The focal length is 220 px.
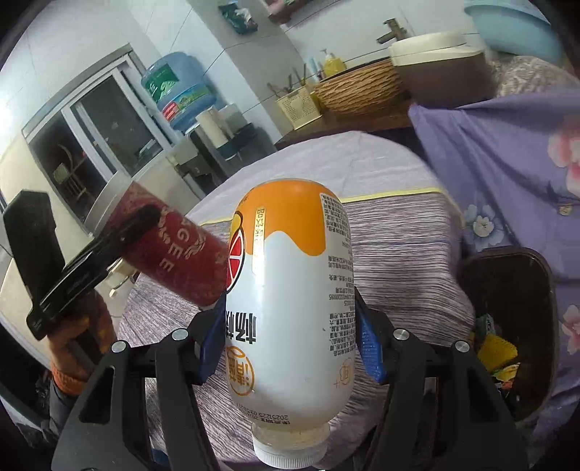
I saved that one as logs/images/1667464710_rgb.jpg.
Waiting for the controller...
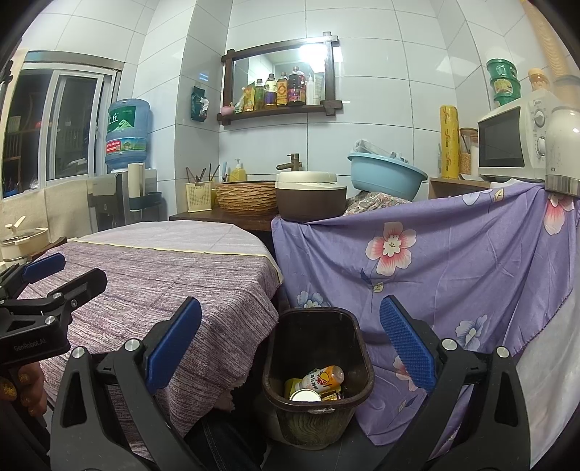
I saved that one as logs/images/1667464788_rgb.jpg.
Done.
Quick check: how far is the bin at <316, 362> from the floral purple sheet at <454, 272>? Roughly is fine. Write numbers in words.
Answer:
forty-seven centimetres
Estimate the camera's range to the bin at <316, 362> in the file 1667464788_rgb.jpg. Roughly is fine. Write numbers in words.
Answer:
sixty-one centimetres
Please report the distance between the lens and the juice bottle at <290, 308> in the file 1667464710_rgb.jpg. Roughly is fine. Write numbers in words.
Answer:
eight centimetres
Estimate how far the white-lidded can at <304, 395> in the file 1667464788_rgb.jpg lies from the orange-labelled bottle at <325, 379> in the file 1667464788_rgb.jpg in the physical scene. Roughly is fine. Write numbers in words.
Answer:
fourteen centimetres
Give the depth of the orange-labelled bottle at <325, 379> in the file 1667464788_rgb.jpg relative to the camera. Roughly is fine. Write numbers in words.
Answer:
forty-seven centimetres
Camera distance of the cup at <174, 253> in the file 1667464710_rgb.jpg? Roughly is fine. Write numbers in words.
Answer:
sixteen centimetres
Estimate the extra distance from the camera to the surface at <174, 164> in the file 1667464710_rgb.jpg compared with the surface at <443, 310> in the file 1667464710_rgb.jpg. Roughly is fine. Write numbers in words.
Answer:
ninety centimetres
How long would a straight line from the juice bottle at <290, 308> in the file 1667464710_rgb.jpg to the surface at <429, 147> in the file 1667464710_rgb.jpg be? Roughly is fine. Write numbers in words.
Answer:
fifty-five centimetres
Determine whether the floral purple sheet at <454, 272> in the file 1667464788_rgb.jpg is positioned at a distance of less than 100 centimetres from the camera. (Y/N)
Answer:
Y
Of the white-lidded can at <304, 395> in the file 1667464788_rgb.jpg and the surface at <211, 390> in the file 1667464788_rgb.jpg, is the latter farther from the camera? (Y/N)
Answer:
N
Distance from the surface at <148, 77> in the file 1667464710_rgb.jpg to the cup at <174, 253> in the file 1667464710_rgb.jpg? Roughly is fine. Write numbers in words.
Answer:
one hundred three centimetres
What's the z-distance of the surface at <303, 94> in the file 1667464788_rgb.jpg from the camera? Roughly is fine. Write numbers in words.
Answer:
one hundred one centimetres
